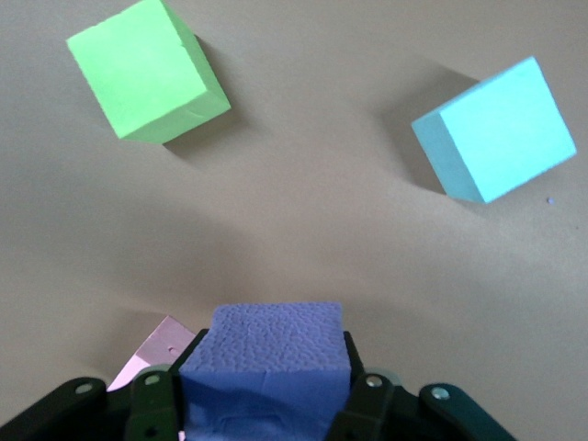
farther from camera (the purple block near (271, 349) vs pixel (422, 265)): pixel (422, 265)
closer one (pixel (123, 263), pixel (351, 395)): pixel (351, 395)
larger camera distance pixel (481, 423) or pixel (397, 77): pixel (397, 77)
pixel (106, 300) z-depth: 0.286m
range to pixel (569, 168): 0.263m
